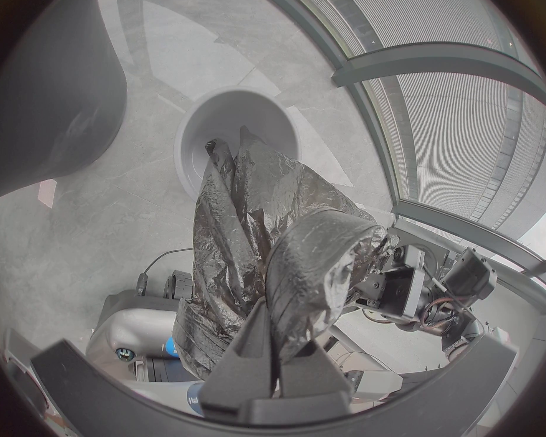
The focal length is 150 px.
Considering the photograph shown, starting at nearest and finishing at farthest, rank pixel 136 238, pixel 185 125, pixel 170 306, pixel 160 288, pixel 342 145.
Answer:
pixel 185 125 → pixel 170 306 → pixel 136 238 → pixel 160 288 → pixel 342 145

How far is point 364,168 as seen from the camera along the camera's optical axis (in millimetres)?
876

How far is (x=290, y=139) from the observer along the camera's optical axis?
28.5 cm

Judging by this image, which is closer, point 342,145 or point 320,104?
point 320,104

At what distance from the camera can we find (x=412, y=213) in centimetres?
121.5

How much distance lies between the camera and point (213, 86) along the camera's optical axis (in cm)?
34.2

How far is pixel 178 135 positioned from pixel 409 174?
4.945ft

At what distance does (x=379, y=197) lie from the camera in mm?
1130

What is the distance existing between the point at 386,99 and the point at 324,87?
0.394m

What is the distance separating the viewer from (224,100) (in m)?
0.210

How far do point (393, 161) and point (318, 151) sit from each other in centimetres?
87.1

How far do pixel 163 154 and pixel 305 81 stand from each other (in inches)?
23.31

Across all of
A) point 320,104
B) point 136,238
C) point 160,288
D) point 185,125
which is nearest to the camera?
point 185,125

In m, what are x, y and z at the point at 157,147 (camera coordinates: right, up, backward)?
(-0.312, 0.192, -0.328)

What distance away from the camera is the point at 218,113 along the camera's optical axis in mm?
249

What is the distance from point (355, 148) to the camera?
762mm

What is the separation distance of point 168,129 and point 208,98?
253 millimetres

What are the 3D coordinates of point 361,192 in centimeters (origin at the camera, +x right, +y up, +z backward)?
(59.6, 17.6, -93.2)

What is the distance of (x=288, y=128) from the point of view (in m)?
0.273

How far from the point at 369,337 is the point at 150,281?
192.9 centimetres

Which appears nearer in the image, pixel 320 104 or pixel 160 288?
pixel 160 288

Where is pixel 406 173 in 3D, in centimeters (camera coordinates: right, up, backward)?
(111.8, 37.4, -99.8)

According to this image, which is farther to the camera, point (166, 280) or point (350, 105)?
point (350, 105)
